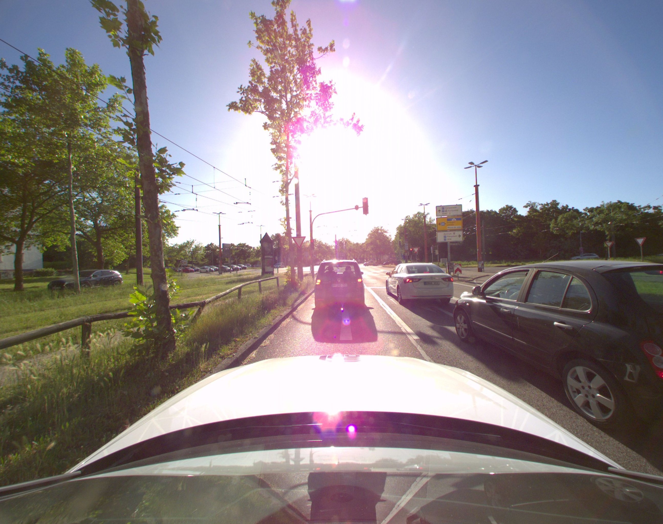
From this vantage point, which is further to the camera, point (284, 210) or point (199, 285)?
point (199, 285)

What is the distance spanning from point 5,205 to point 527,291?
37273 millimetres

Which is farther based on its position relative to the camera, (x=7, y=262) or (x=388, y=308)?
(x=7, y=262)

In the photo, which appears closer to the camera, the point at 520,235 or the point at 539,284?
the point at 539,284

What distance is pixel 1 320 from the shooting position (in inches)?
286

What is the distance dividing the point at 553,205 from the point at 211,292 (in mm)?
77507

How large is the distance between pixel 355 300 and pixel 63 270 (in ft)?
175

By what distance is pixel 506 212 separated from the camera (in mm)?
65361

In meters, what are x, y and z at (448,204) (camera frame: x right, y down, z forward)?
(10.08, -4.98, 22.35)

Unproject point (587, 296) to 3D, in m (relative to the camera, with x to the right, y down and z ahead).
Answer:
(2.49, 0.35, 2.45)

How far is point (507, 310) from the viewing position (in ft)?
11.3

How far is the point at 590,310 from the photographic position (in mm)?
2414

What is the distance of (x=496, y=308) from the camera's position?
373 cm

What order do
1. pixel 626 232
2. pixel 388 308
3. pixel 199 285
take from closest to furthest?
pixel 388 308 → pixel 199 285 → pixel 626 232

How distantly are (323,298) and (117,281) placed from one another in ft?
52.3

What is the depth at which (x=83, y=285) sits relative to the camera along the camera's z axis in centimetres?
1431

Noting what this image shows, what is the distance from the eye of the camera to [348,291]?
8.06 m

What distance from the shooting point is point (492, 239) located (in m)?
61.3

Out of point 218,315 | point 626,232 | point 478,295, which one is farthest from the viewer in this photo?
point 626,232

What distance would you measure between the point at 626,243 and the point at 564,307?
78.5m

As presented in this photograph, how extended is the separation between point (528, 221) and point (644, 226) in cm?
1980

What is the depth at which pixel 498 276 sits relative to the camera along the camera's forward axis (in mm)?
3993

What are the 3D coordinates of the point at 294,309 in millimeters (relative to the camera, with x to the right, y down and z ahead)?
(-1318, 1552, 7903)
